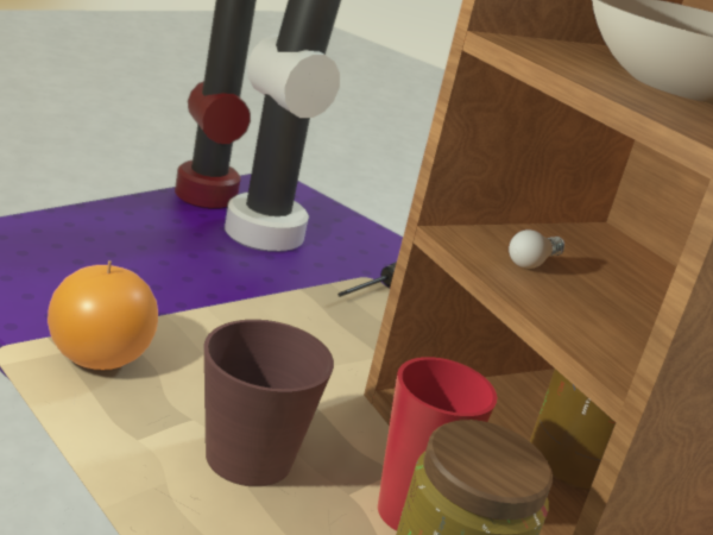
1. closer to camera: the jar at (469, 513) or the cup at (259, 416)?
The jar
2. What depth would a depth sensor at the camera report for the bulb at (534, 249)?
About 64.0 centimeters
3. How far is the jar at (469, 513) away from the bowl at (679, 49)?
About 28.6 centimeters
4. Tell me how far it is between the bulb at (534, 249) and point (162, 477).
About 29.9 centimeters
